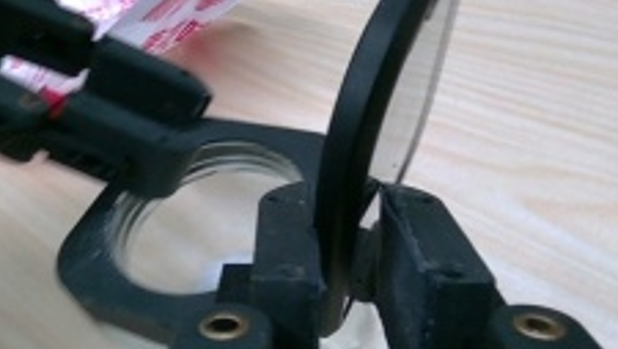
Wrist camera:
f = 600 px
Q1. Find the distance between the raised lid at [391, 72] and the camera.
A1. around 87 mm

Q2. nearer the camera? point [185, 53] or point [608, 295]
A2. point [608, 295]

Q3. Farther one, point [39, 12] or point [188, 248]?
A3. point [188, 248]

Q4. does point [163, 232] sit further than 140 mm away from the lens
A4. yes

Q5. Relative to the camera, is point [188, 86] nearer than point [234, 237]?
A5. yes

